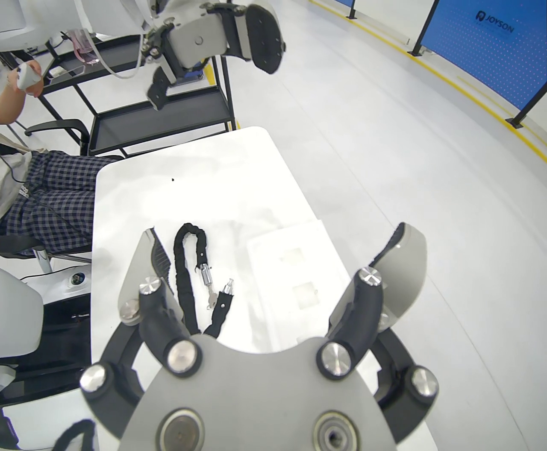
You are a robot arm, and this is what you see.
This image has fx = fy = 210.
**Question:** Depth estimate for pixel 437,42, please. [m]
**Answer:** 2.08 m

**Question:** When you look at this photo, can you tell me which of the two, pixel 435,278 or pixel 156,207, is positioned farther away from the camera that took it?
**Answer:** pixel 435,278

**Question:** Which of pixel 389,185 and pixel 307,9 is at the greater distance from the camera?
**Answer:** pixel 307,9

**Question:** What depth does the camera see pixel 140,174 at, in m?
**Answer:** 0.65 m

